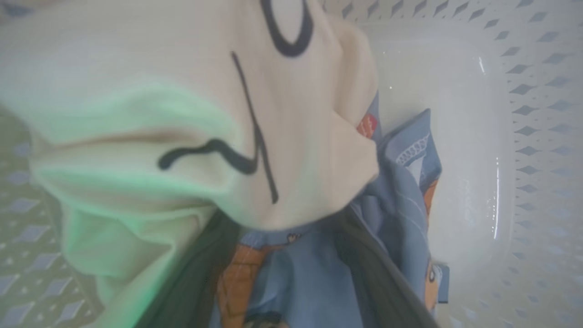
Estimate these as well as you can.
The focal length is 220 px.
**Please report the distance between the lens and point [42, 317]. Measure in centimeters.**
11.7

